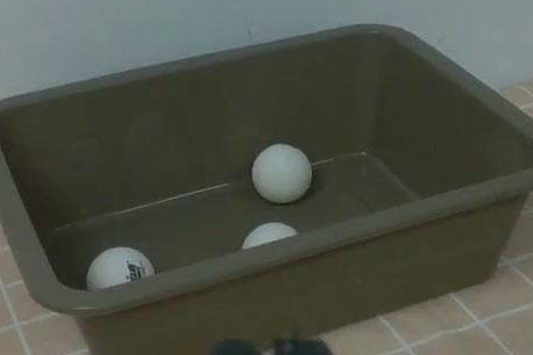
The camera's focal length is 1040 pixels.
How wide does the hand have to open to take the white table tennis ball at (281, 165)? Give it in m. The width of the white table tennis ball at (281, 165) is 0.041 metres.
